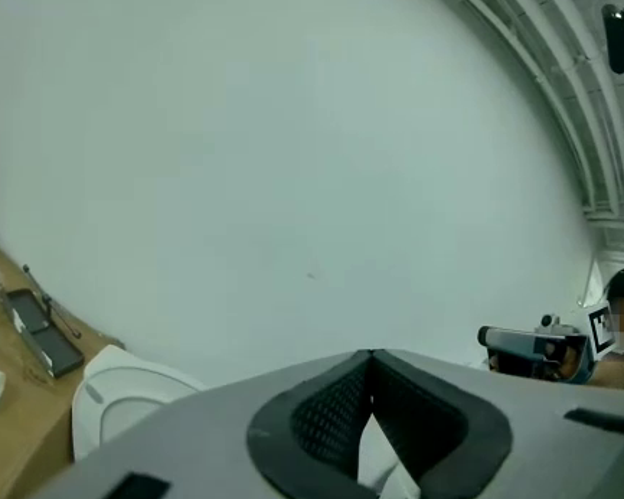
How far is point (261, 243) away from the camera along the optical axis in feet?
1.83

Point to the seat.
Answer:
[120,395]

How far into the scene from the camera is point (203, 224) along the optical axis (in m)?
0.54

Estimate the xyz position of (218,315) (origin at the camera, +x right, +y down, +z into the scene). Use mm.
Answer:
(-244, 166, 553)

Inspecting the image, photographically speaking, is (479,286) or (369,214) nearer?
(369,214)

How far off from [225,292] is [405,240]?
1.732 feet

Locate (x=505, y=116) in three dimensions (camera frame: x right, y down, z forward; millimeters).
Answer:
(911, -681, 695)

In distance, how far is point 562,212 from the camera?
0.85 meters

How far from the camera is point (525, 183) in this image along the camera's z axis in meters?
0.74

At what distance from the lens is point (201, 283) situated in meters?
0.54

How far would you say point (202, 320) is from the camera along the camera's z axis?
0.55m

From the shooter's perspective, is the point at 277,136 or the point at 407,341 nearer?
the point at 277,136

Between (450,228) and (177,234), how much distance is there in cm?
82.4

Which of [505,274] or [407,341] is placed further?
[505,274]

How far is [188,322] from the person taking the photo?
1.780ft

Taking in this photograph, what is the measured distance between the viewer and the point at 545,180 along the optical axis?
78.8 cm

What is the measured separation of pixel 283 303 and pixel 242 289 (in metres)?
0.11

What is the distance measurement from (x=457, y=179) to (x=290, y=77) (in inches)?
25.73
